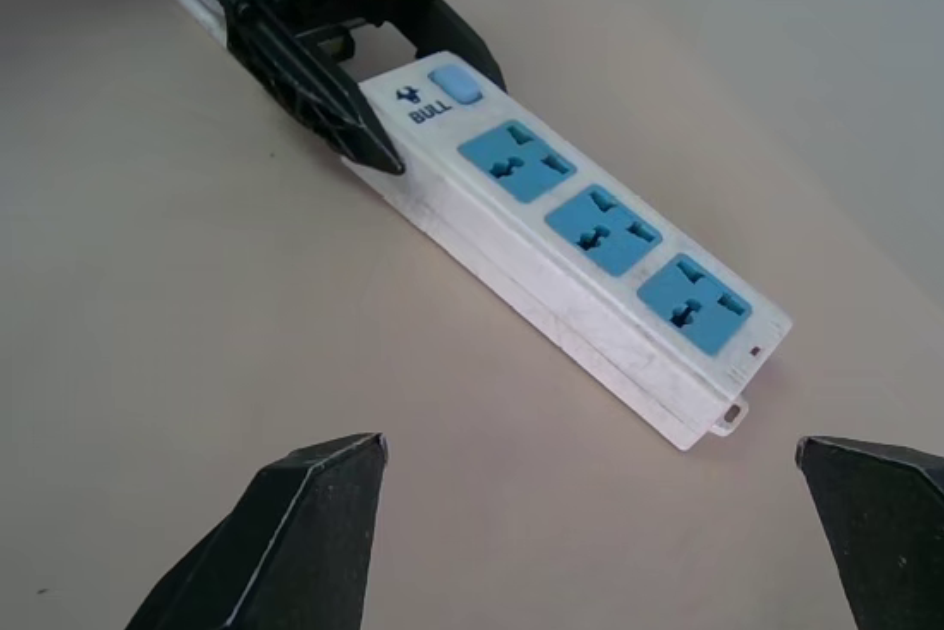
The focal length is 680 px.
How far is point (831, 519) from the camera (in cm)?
9.5
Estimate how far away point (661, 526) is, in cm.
22.3
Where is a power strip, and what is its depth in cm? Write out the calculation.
Position in the image: (649, 313)
Endpoints: (370, 79), (742, 389)
Size in the image = sqrt((742 - 370)**2 + (389 - 79)**2) = 484 px
Real size ~ 16.8 cm
Distance = focal length * real size / size in the image = 680 * 16.8 / 484 = 23.6 cm
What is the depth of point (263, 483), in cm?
7.4
